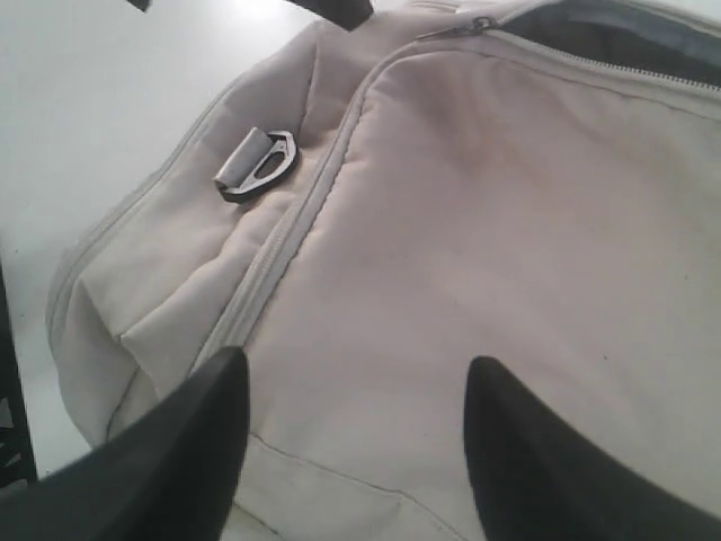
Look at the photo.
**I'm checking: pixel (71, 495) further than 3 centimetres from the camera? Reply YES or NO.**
YES

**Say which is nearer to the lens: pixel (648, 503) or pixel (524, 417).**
pixel (648, 503)

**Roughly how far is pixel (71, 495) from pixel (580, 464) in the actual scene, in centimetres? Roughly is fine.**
7

